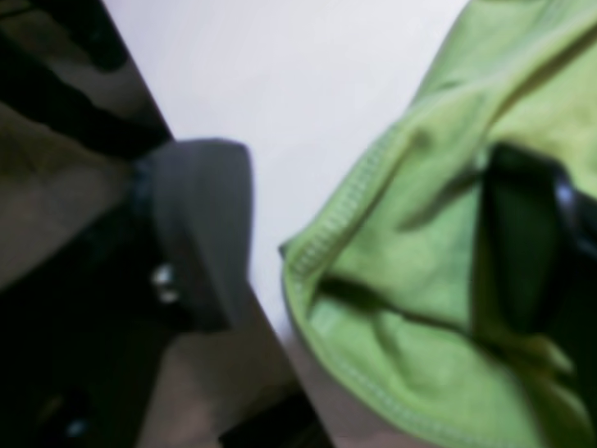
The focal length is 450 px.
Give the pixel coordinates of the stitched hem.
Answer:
[326, 235]

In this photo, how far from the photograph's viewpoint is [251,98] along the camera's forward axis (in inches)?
6.99

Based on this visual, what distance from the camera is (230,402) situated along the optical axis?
93.7 cm

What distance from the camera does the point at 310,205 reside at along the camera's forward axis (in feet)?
0.544

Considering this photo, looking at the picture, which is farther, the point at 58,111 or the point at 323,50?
the point at 58,111

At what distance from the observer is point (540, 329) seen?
3.16 inches

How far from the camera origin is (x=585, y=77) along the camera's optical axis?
103 mm

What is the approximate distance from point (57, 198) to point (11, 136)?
0.239 meters

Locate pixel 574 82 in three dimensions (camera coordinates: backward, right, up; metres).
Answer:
(-0.103, 0.070, 0.036)

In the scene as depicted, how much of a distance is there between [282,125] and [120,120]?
1049 millimetres

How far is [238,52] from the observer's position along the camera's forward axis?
18.1cm

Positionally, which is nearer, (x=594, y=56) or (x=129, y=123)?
(x=594, y=56)

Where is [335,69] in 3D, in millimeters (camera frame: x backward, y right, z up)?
(-165, 14, 58)

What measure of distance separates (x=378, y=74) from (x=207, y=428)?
0.937m

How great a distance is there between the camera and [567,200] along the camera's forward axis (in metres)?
0.070

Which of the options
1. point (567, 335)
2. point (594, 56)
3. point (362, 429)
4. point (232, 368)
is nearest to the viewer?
point (567, 335)

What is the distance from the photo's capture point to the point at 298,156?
16.9 centimetres

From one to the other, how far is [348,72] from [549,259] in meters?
0.113
